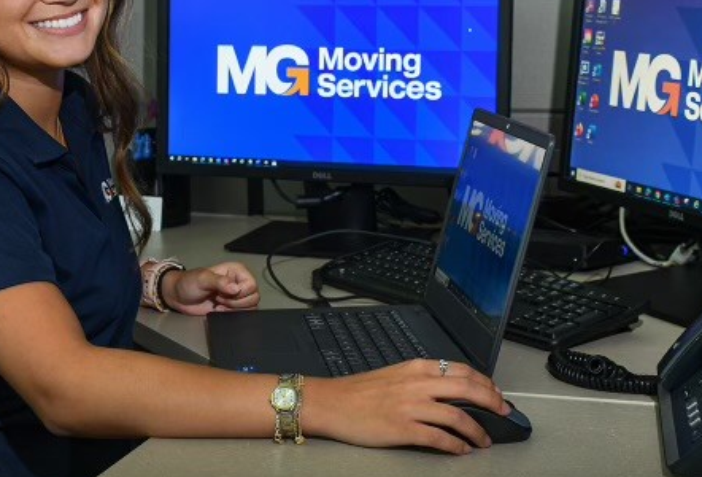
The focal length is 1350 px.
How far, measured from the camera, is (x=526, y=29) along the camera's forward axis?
2059mm

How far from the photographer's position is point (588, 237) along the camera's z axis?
1.83m

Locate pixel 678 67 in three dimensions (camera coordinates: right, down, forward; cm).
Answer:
(40, -21, 162)

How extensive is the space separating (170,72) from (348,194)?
1.08ft

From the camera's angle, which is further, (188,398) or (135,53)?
(135,53)

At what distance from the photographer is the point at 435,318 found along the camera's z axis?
59.7 inches

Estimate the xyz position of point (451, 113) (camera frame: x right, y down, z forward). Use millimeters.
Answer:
(143, -177, 1913)

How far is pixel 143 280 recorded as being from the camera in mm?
1701

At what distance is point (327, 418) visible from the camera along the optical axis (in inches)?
45.9

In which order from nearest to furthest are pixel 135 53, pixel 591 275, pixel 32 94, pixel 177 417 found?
pixel 177 417 → pixel 32 94 → pixel 591 275 → pixel 135 53

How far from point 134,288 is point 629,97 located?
26.3 inches

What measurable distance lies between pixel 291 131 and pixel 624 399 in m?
0.84

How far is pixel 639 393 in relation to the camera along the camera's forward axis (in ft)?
4.27

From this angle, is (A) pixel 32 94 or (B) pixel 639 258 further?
(B) pixel 639 258

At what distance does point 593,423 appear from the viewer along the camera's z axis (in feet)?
4.02

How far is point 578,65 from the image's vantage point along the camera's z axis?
5.91ft

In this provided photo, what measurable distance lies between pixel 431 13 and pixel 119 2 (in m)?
0.51

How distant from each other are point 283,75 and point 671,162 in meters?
0.61

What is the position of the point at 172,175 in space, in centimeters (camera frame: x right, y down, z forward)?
(-28, -10, 213)

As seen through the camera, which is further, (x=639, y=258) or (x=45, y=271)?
(x=639, y=258)

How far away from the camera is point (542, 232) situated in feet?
6.19

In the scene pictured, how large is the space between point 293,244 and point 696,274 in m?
0.56

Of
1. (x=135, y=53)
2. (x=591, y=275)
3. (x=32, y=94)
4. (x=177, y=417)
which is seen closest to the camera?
(x=177, y=417)
